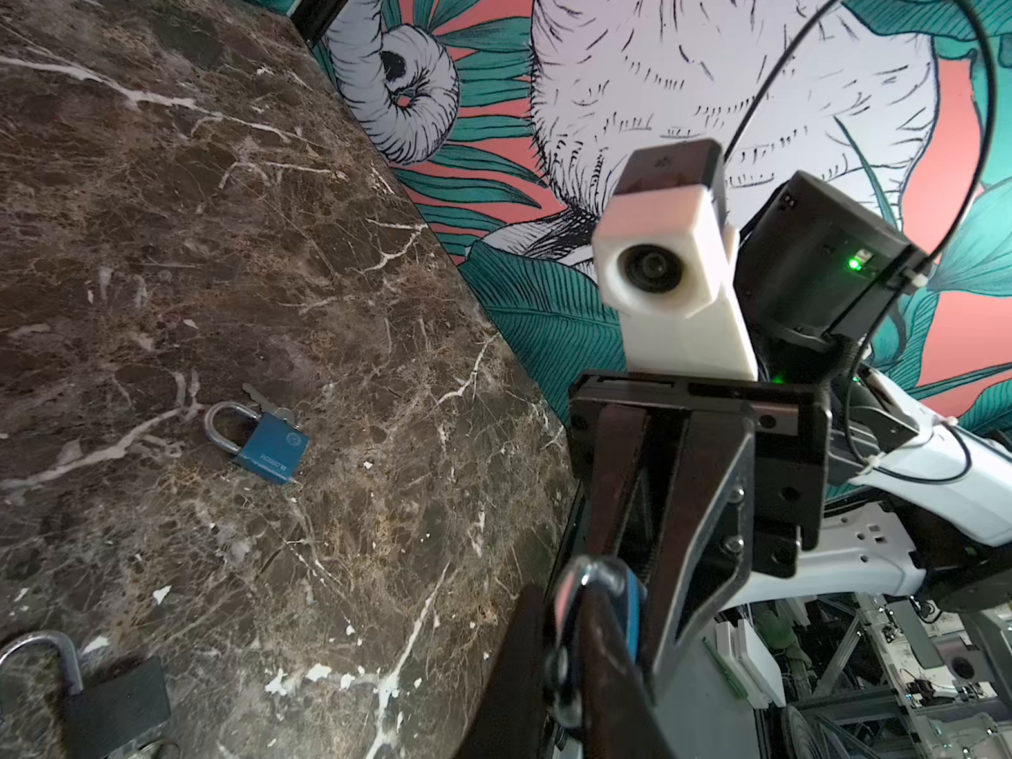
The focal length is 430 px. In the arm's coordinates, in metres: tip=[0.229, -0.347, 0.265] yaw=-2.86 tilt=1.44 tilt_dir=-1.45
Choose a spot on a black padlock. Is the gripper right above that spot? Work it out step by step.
Black padlock: pixel (118, 705)
Going straight down, the gripper lands: below the image
Offset right in the image ≈ -0.014 m
Offset up in the image ≈ 0.022 m
Image right, in the arm's axes = (cos(yaw), sin(yaw)) = (cos(-2.86), sin(-2.86)) = (-0.961, -0.278)
Image up, in the arm's axes = (-sin(yaw), cos(yaw)) = (0.278, -0.961)
Move = offset right * image right + offset up * image up = -0.014 * (-0.961, -0.278) + 0.022 * (0.278, -0.961) = (0.020, -0.017) m
New position = tip + move = (0.229, -0.347) + (0.020, -0.017) = (0.249, -0.364) m
Distance to move = sqrt(0.020^2 + (-0.017)^2) = 0.026 m
Lined up (within 0.02 m)? 0.026 >= 0.02, so no
